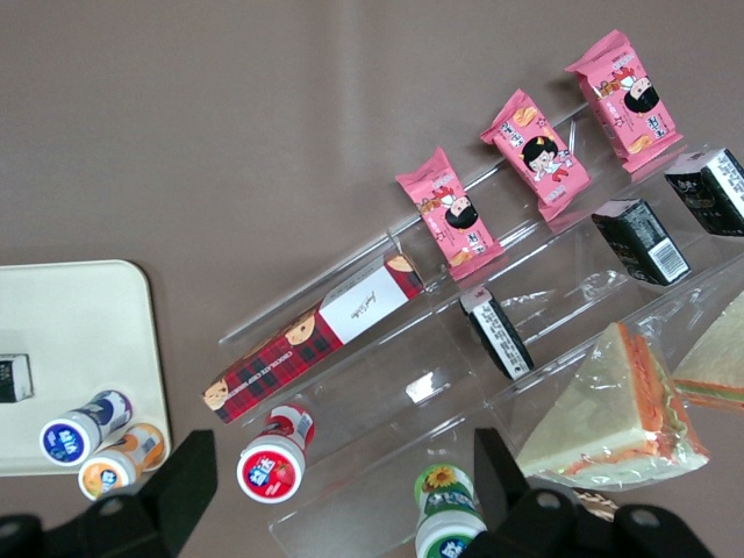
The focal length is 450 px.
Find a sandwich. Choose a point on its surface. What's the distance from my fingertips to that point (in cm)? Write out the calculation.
Where the fingertips would meet: at (349, 433), depth ≈ 15.5 cm
Sandwich: at (616, 430), depth ≈ 28.2 cm
Ahead = object depth − fingertip depth = 28.2 − 15.5 = 12.7 cm
Right of the fingertips ≈ 16.2 cm
Down from the fingertips ≈ 4.3 cm
Distance = √(ahead² + right² + down²) = √(12.7² + 16.2² + 4.3²) = 21.0 cm
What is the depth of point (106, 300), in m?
0.534
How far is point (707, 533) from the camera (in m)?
0.553
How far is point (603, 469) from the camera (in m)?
0.295
